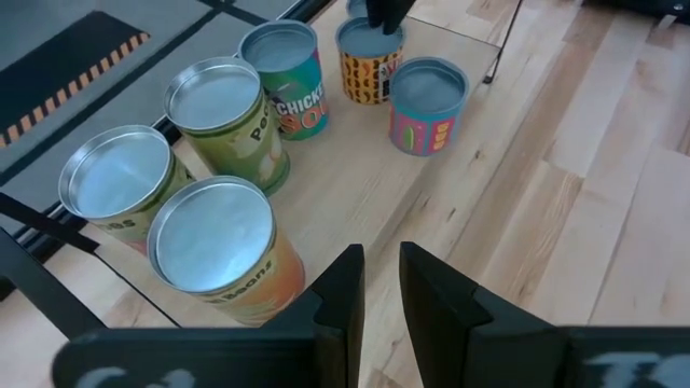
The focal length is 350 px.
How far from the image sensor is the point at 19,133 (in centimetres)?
164.3

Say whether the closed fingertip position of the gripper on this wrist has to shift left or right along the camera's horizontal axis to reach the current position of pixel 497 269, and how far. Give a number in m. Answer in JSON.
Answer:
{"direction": "right", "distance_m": 0.123}

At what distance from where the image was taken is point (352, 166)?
0.319 metres

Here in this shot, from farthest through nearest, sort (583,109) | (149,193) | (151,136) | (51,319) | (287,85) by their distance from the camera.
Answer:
(583,109)
(287,85)
(151,136)
(149,193)
(51,319)

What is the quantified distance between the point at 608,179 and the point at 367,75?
26.3 centimetres

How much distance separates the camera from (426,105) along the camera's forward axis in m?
0.282

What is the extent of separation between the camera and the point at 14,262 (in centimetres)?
14.4

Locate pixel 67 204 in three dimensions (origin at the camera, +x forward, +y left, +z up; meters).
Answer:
(0.203, 0.165, -0.004)

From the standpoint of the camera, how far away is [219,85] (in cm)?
24.5

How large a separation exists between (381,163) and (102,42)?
2.326 m

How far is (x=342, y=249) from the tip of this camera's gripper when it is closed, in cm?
17.2

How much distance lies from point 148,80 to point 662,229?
2070 mm

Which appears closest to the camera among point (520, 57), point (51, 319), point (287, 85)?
point (51, 319)

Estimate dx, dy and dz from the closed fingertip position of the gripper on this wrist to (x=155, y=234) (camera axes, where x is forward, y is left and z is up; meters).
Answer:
(0.078, 0.114, -0.001)

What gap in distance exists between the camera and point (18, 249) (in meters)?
0.147

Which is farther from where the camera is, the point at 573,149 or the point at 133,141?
the point at 573,149

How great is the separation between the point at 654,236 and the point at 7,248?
459mm

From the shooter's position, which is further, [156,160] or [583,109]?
[583,109]

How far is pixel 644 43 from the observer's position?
1.443ft

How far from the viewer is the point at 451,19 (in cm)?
47.9

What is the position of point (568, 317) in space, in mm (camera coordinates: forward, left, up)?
(287, -183, -100)

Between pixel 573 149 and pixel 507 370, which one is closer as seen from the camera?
pixel 507 370

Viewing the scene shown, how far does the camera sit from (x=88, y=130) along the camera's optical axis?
163.0 centimetres

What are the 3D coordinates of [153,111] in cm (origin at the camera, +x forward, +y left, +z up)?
(166.8, 93.7, 41.4)

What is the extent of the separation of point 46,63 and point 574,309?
2.565 meters

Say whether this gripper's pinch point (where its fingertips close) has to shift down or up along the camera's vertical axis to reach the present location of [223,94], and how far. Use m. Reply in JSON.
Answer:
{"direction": "up", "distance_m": 0.091}

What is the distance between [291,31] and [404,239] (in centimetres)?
20.9
